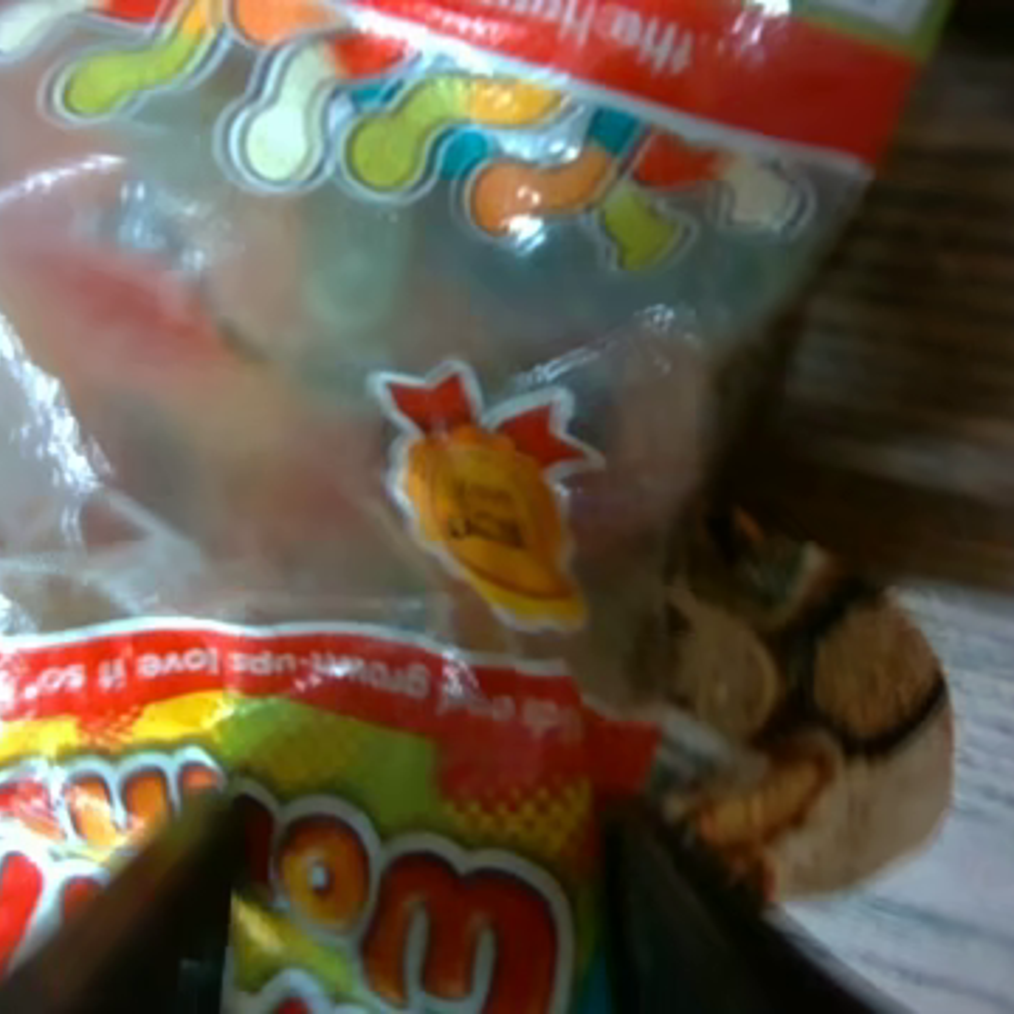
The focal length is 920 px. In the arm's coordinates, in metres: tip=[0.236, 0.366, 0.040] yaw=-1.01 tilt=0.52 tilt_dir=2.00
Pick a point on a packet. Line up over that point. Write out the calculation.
Packet: pixel (359, 257)
Going straight down, the gripper lands at: (414, 837)
Error right in the image: about -0.006 m
Error up in the image: about 0.058 m
Image right, in the arm's axes = (cos(yaw), sin(yaw)) = (cos(-1.01), sin(-1.01)) = (0.532, -0.847)
Image up, in the arm's axes = (-sin(yaw), cos(yaw)) = (0.847, 0.532)
Move = error right * image right + error up * image up = -0.006 * (0.532, -0.847) + 0.058 * (0.847, 0.532) = (0.046, 0.036) m
Target = tip + move = (0.236, 0.366) + (0.046, 0.036) = (0.282, 0.402) m
Length of the move = sqrt(0.046^2 + 0.036^2) = 0.058 m
Lined up already (within 0.02 m)? 0.058 >= 0.02, so no
